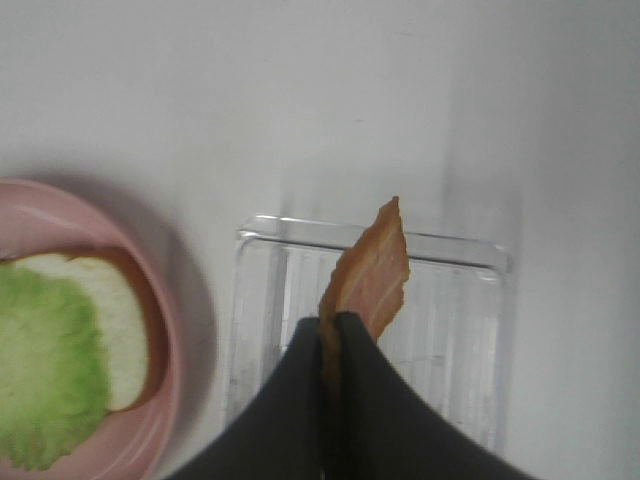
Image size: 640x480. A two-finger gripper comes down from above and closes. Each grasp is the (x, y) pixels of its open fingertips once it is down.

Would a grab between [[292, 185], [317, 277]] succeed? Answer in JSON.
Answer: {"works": true}

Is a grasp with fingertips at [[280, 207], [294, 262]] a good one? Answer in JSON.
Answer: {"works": true}

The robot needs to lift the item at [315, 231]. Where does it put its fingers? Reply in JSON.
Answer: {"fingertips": [[293, 189], [313, 274]]}

